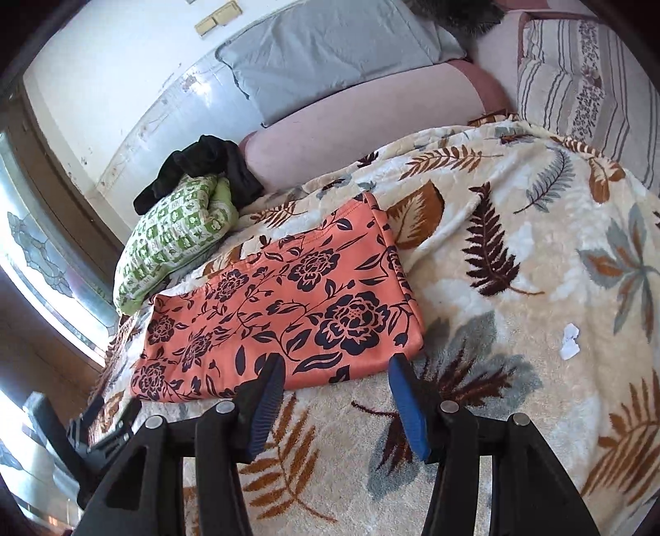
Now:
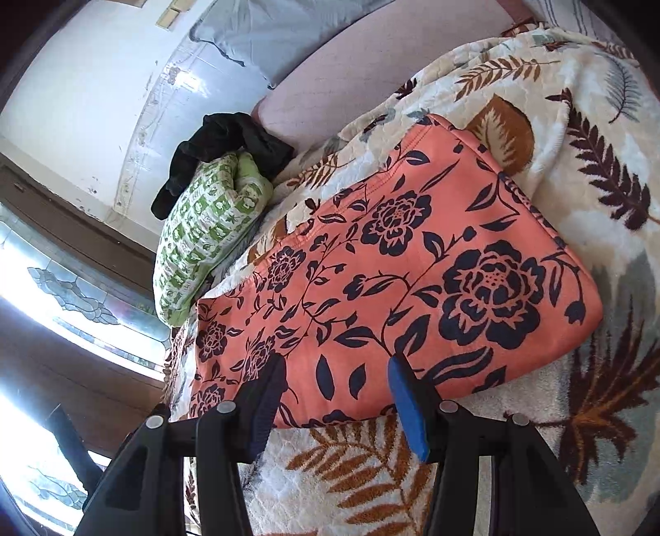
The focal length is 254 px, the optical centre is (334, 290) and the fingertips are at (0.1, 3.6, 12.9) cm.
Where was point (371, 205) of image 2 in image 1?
[303, 253]
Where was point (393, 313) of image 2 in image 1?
[290, 325]
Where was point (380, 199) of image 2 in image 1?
[310, 249]
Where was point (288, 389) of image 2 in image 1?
[215, 367]
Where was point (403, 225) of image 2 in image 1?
[317, 272]
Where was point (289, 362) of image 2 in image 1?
[219, 350]
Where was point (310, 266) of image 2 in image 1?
[249, 288]
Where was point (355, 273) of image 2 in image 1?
[277, 298]
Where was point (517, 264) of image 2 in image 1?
[374, 307]
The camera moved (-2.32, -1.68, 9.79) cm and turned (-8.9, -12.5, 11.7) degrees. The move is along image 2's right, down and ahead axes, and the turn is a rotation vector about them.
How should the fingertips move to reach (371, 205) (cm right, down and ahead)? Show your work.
Match in image 1: (303, 253)
Lens distortion: too large to triangulate
Depth ~ 27.0 cm
Right of the camera ~ 4.1 cm
Down from the camera ~ -9.5 cm
Offset = (right, down, depth) - fingertips = (4.1, -9.5, 27.0) - (0.1, 3.6, 12.9) = (4.0, -13.1, 14.1) cm
If I closed now, would that point be between the fingertips? no
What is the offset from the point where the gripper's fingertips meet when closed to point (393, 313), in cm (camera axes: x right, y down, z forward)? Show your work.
Match in image 1: (290, 325)
Lens distortion: small
Without the rotation = (290, 325) rotated by (8.9, 12.5, -11.7) degrees = (350, 288)
Disparity in x = 350 - 393 = -43 px
Pixels from centre = 350 - 334 = 16 px
Depth = (focal length * move right - pixels from centre * move ahead) / disparity = (254 * (-2.32) - 16 * 9.79) / (-43) = (-589.28 - 156.64) / (-43) = -745.92 / (-43) = 17.3 cm
Right of the camera = (x - centre x) * depth / focal length = (393 - 334) * 17.3 / 254 = 4.0 cm
Down from the camera = (y - centre y) * depth / focal length = (313 - 290) * 17.3 / 254 = 1.6 cm
Offset = (right, down, depth) - fingertips = (4.0, 1.6, 17.3) - (0.1, 3.6, 12.9) = (3.9, -2.0, 4.4) cm
If I closed now, would that point be between the fingertips? no
